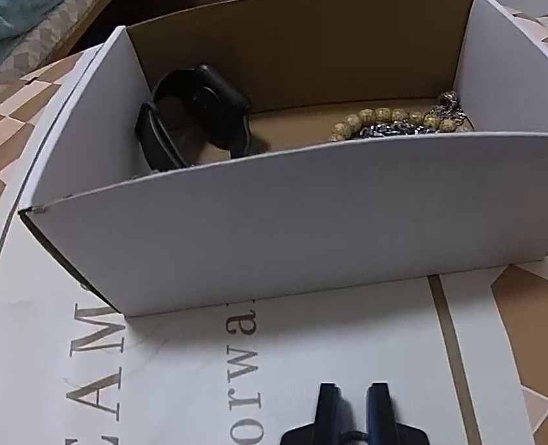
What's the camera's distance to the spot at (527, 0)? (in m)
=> 0.840 metres
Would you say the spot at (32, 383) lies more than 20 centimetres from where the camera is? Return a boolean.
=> False
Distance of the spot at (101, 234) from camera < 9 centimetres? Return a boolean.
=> False
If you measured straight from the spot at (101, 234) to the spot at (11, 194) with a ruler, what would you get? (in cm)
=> 17.4 centimetres
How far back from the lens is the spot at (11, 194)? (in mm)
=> 225 millimetres
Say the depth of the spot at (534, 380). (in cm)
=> 11.0 centimetres
